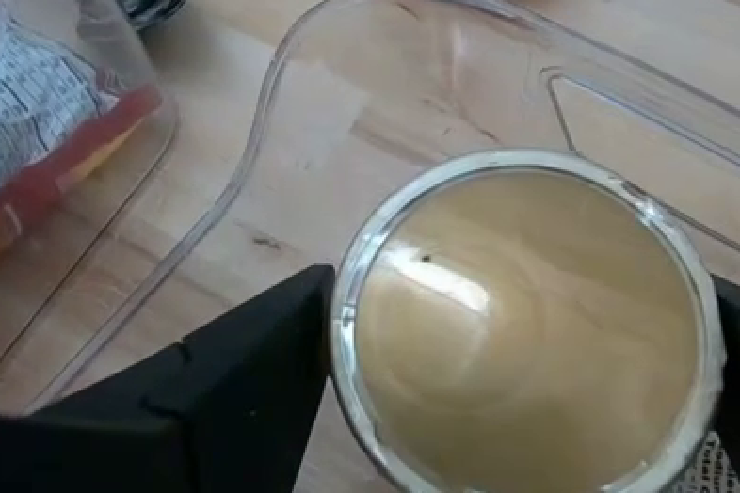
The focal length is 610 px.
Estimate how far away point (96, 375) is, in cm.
19.9
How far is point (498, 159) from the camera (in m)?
0.093
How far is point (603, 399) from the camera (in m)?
0.079
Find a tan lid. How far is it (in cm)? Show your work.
Position in the image: (522, 318)
Edges: (330, 337), (722, 337)
Span in pixels = 722 - 330 = 392 px
True span ≈ 5.6 cm
Depth = focal length * true span / span in pixels = 610 * 5.6 / 392 = 8.7 cm
